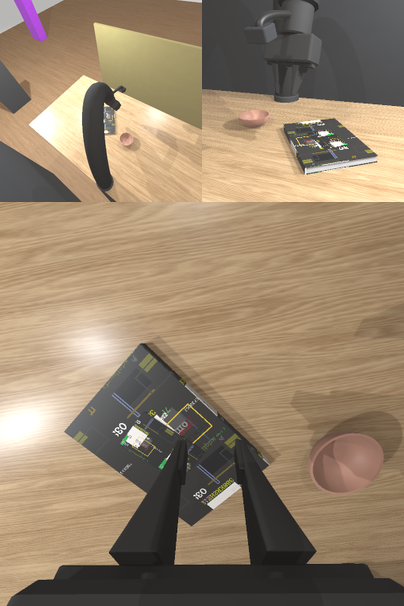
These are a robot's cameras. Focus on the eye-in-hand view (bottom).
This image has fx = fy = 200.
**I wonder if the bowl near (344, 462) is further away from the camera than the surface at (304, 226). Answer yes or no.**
Yes

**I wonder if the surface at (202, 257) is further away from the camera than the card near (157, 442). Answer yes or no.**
No

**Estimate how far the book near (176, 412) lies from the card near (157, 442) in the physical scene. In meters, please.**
0.045 meters

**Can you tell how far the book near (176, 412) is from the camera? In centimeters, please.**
21.9 centimeters

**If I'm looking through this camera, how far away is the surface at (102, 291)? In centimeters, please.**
19.4 centimeters

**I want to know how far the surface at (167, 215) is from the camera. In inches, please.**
6.8 inches

